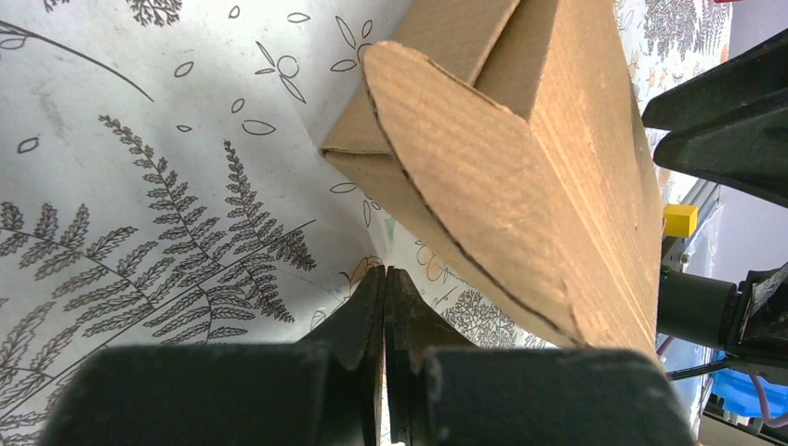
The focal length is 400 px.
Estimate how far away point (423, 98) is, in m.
0.07
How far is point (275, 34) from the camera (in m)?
0.12
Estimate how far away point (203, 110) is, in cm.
10.6
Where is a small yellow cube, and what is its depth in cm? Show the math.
Pixel: (679, 214)
Endpoints: (680, 204), (680, 237)
Apparent size = 237 - 204 = 33 px
Actual size: about 3.3 cm
Distance = focal length * actual size / apparent size = 400 * 3.3 / 33 = 40.0 cm
